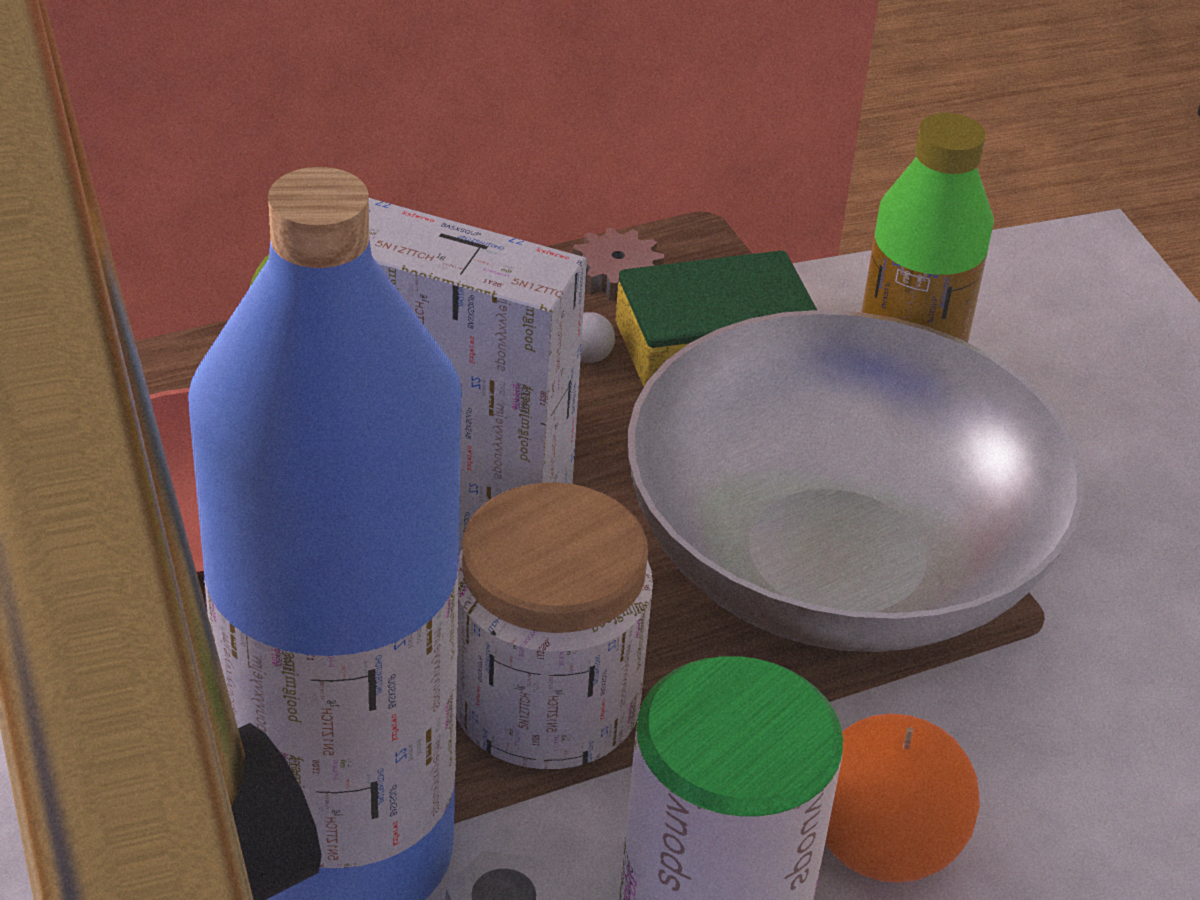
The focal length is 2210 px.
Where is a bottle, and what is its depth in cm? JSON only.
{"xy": [337, 540], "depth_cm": 70.0}
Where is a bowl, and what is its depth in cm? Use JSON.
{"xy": [853, 478], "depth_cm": 103.7}
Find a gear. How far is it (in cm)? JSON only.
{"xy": [614, 258], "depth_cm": 114.4}
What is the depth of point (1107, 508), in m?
1.043
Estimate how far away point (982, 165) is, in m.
2.388
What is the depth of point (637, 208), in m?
1.552
